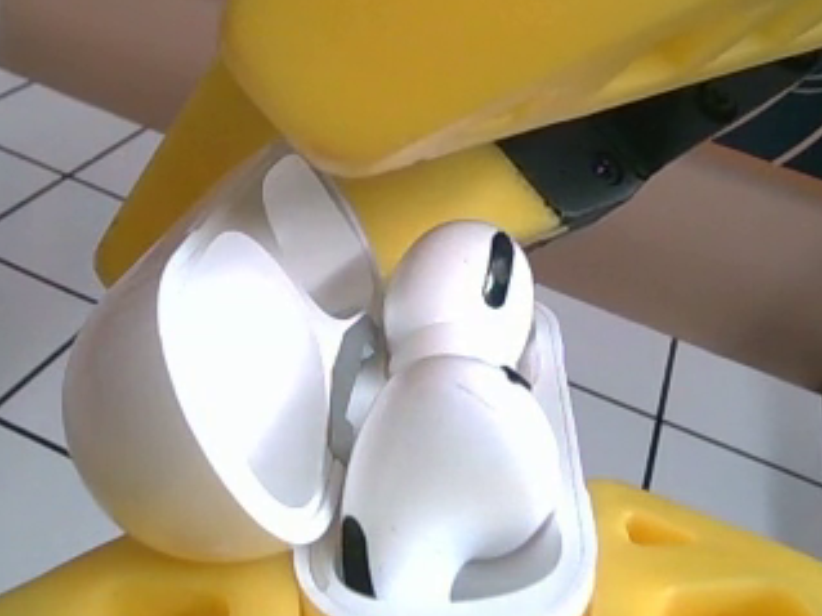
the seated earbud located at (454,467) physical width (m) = 0.014
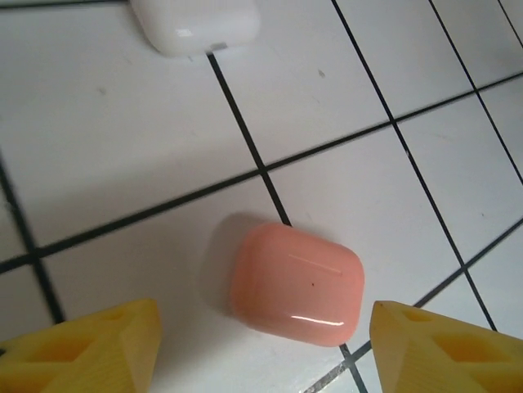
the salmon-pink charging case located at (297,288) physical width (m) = 0.055
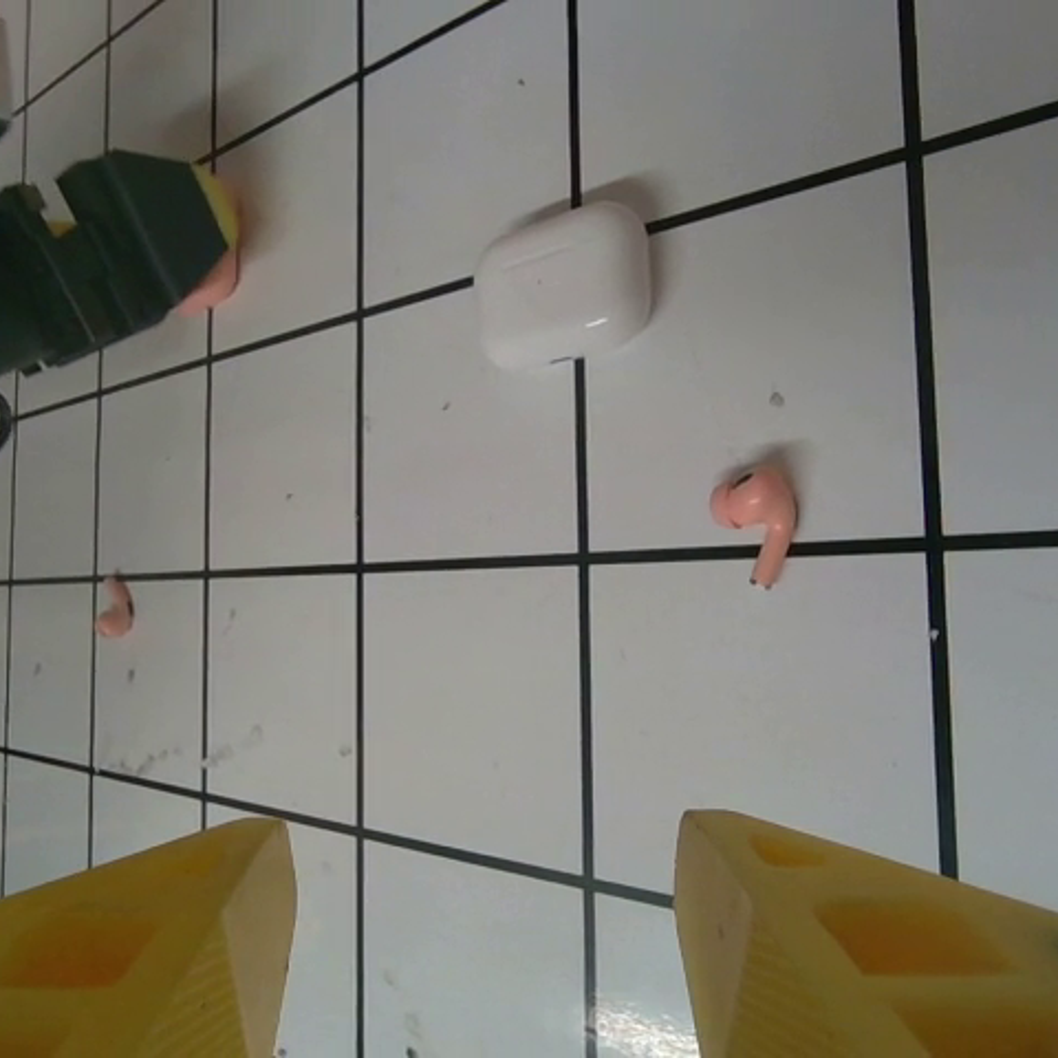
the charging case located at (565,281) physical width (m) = 0.056
